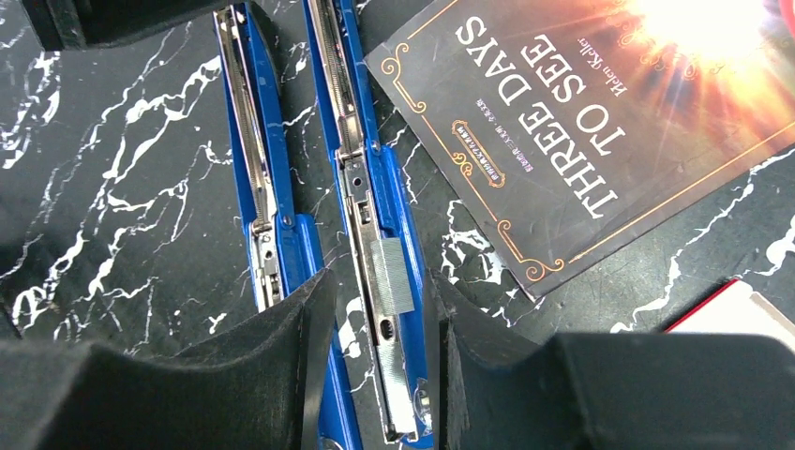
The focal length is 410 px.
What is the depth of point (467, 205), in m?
0.20
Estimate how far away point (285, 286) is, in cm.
20.1
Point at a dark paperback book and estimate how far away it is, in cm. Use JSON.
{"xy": [589, 108], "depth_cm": 18.2}
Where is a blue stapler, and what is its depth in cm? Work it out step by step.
Pixel: (373, 205)
Edge pixels: (346, 227), (411, 215)
Apparent size = sqrt((411 - 346)**2 + (227 - 215)**2) = 66 px
Actual size ~ 3.3 cm
Distance = focal length * actual size / apparent size = 410 * 3.3 / 66 = 20.5 cm
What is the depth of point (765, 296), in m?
0.17
